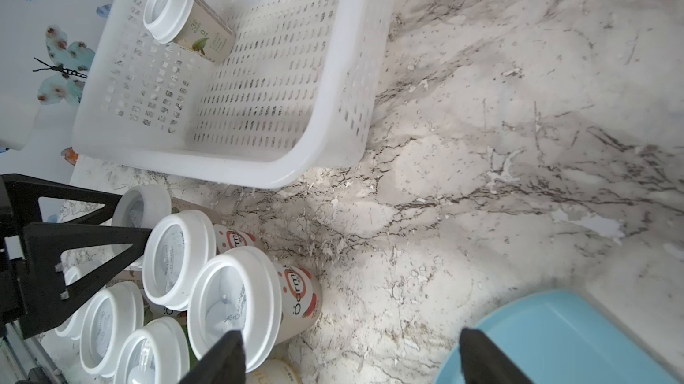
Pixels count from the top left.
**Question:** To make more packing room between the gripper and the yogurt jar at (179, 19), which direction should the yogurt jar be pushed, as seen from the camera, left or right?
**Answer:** left

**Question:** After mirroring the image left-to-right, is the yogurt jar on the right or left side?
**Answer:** right

